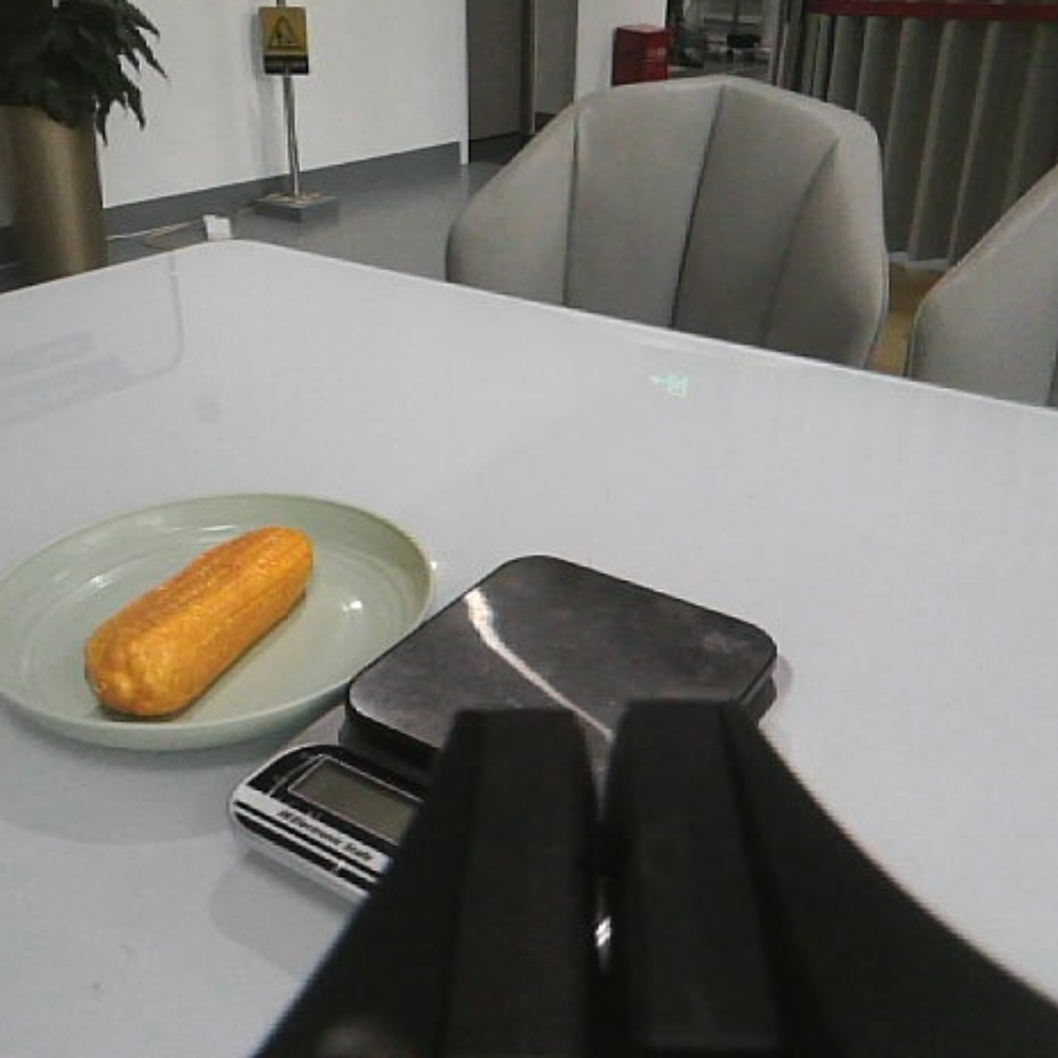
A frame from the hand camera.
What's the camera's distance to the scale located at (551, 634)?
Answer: About 47.4 centimeters.
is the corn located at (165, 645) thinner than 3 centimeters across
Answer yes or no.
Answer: no
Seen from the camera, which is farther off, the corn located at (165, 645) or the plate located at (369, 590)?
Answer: It's the plate.
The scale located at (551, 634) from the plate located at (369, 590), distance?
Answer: About 12.1 centimeters apart.
